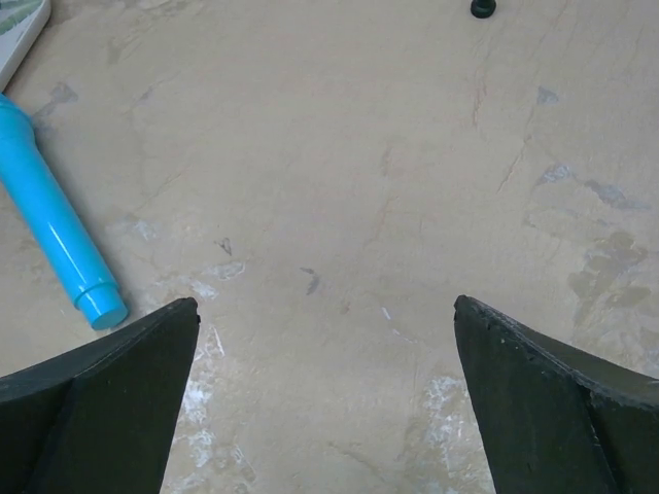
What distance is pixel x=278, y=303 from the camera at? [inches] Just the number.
12.1

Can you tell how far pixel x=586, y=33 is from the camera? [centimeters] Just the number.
36.7

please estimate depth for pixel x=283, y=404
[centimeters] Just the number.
28.1

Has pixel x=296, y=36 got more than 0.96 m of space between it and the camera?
Nope.

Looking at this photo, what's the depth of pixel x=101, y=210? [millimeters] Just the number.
352

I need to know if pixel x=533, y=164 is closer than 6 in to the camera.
Nope.

